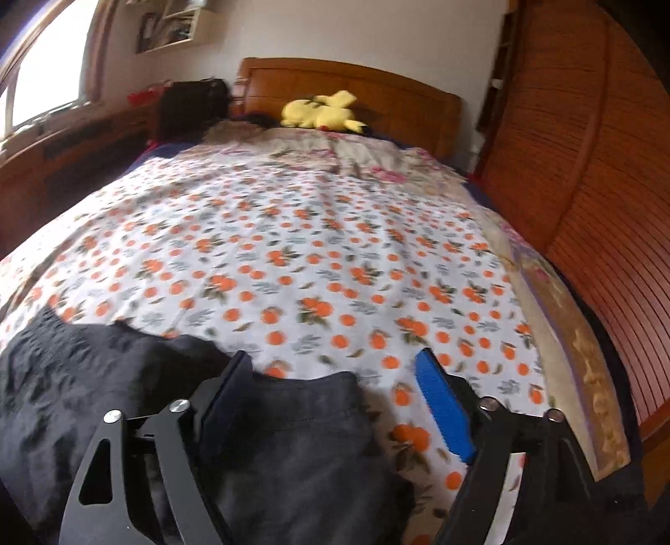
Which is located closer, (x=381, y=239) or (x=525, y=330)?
(x=525, y=330)

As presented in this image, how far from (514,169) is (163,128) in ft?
5.071

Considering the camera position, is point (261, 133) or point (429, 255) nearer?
point (429, 255)

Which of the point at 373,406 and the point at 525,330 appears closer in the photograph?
the point at 373,406

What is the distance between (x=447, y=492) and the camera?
168mm

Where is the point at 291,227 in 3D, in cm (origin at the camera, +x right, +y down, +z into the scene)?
(-8.4, -10.8, 47.8)

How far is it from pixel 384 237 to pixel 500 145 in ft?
3.329

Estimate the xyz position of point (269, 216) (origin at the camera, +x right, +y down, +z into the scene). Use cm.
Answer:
(-13.4, -13.8, 50.3)

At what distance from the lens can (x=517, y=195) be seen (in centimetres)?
80.0

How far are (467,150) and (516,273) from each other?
1.403 metres

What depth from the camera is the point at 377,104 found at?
1.237 metres

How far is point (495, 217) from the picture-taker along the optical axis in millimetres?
618

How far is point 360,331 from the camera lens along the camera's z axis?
31.5cm

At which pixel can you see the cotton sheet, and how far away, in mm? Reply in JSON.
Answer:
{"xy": [292, 251], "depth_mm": 422}

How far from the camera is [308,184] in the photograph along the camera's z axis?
660 mm

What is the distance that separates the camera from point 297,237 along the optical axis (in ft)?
1.499

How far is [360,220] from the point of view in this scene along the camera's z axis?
55.0cm

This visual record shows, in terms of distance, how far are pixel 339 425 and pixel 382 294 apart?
21.7 centimetres
